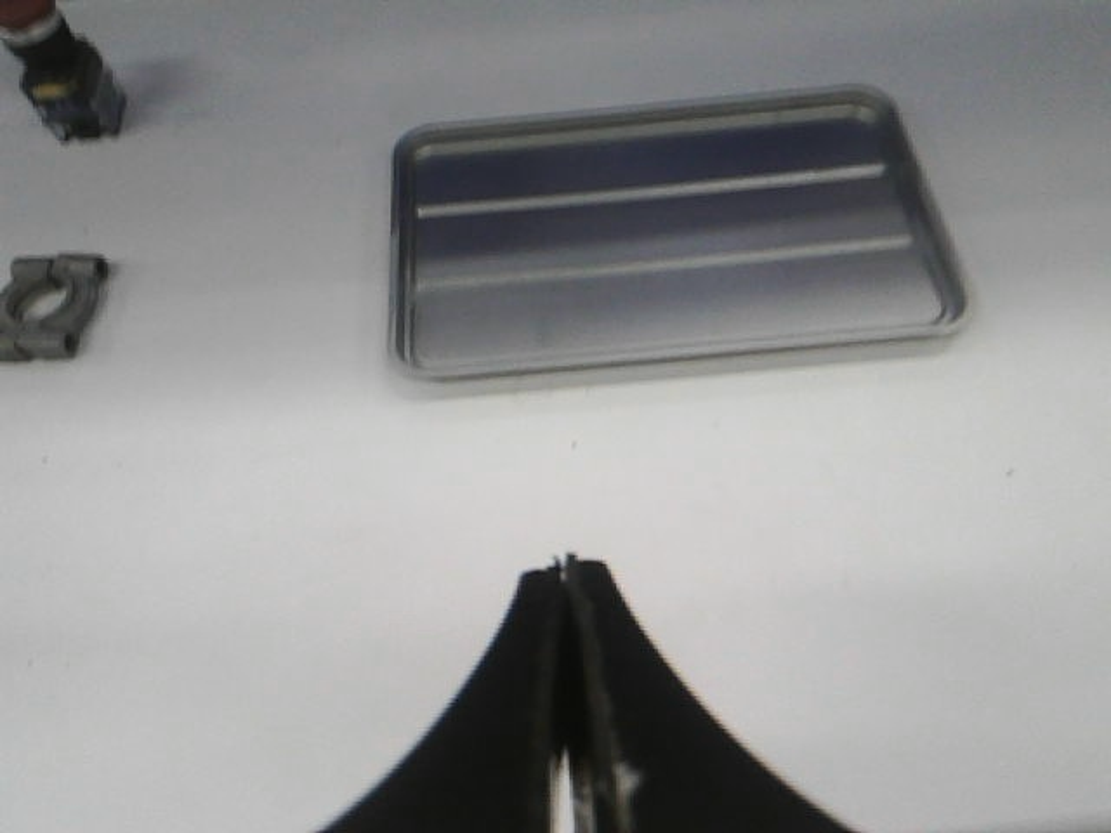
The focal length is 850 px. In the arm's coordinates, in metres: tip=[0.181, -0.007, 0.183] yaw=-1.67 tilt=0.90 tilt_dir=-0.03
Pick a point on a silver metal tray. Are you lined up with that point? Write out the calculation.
Silver metal tray: pixel (750, 224)
Where the gripper would land, going straight down: (622, 789)
Offset right in the picture ≈ 0.069 m
Offset up in the picture ≈ 0.225 m
Picture right, in the arm's axes = (cos(yaw), sin(yaw)) = (cos(-1.67), sin(-1.67)) = (-0.099, -0.995)
Picture up, in the arm's axes = (-sin(yaw), cos(yaw)) = (0.995, -0.099)
Move = offset right × picture right + offset up × picture up = 0.069 × (-0.099, -0.995) + 0.225 × (0.995, -0.099) = (0.217, -0.091) m
New position = tip + move = (0.181, -0.007) + (0.217, -0.091) = (0.398, -0.098) m
Distance to move = √(0.217² + (-0.091)²) = 0.235 m
Lined up (within 0.02 m)? 0.235 ≥ 0.02, so no
